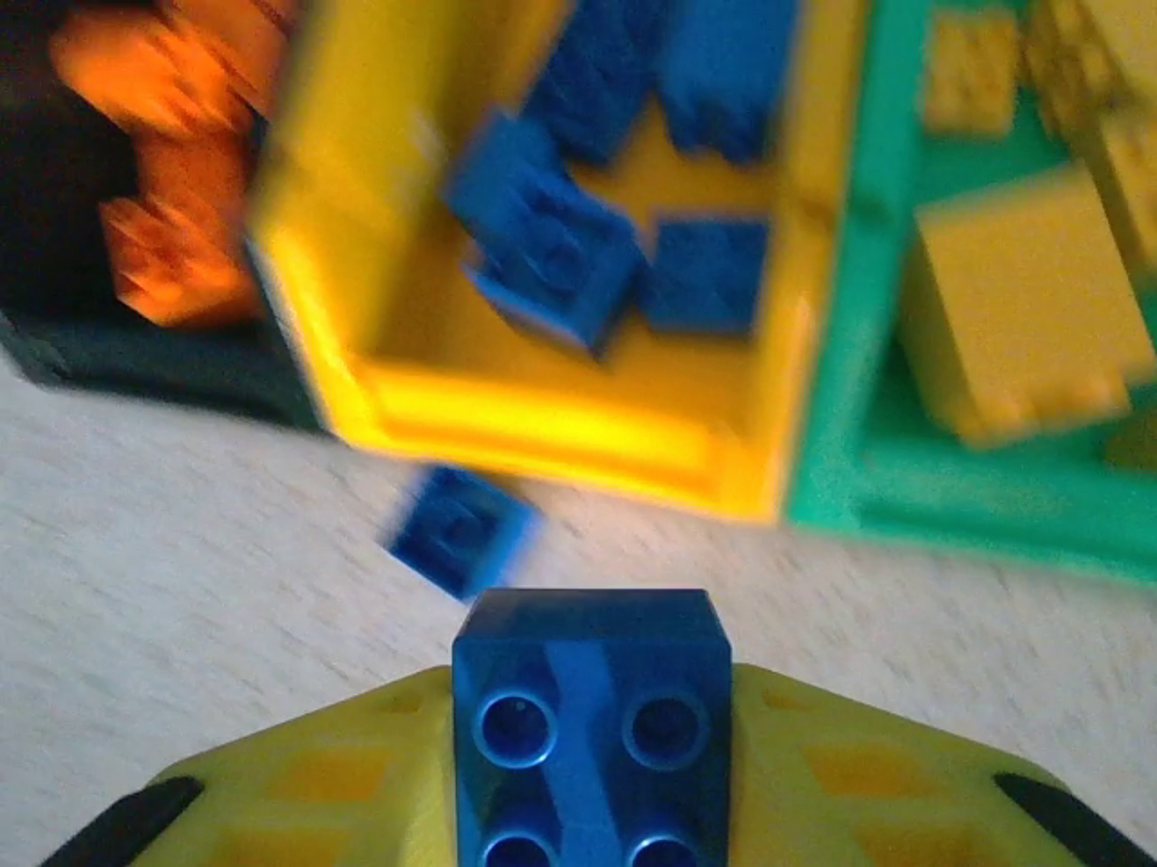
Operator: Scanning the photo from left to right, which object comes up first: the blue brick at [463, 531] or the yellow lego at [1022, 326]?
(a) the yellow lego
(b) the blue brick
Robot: b
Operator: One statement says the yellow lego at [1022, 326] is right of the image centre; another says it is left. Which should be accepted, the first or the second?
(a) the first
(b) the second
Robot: a
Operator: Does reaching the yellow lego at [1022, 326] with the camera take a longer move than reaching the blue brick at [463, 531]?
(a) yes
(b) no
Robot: b
